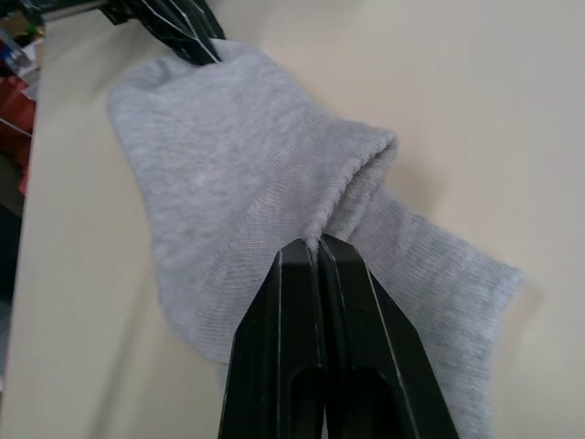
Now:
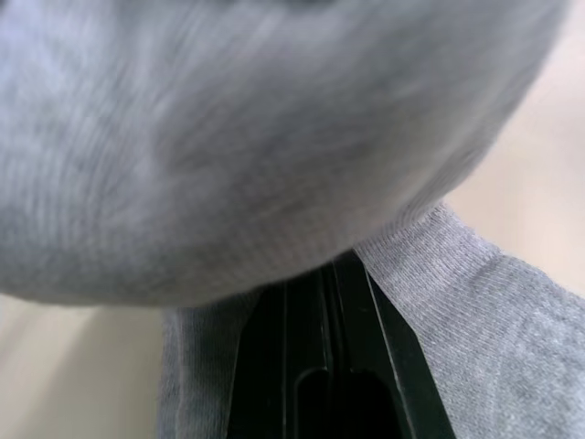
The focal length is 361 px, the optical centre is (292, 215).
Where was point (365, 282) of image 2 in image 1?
on the gripper
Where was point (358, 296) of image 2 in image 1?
on the gripper
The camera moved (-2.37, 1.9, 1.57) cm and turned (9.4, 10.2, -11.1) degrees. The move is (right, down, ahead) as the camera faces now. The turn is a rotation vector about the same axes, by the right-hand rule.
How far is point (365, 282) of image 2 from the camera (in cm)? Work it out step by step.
Same point in image 1: it moves with the camera, so can't triangulate
Estimated depth ≈ 6.7 cm
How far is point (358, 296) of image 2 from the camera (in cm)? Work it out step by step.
Same point in image 1: it moves with the camera, so can't triangulate
Estimated depth ≈ 6.4 cm
